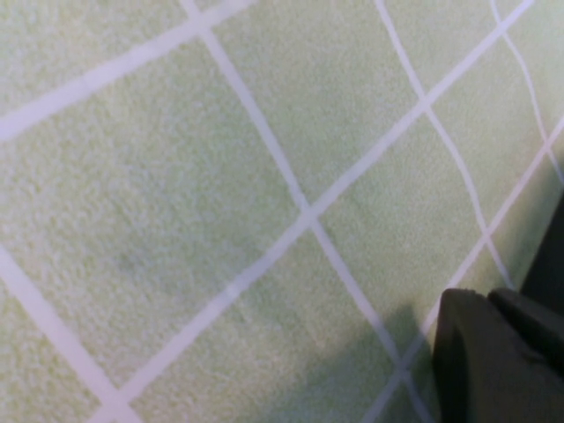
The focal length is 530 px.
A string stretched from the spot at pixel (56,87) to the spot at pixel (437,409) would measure 4 inches.
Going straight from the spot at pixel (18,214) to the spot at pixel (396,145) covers 3 inches.
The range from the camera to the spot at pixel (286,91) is 4 inches.
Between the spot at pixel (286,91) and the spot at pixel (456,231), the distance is 2 inches.
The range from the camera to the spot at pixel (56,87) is 3 inches.
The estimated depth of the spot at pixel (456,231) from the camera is 5 inches.
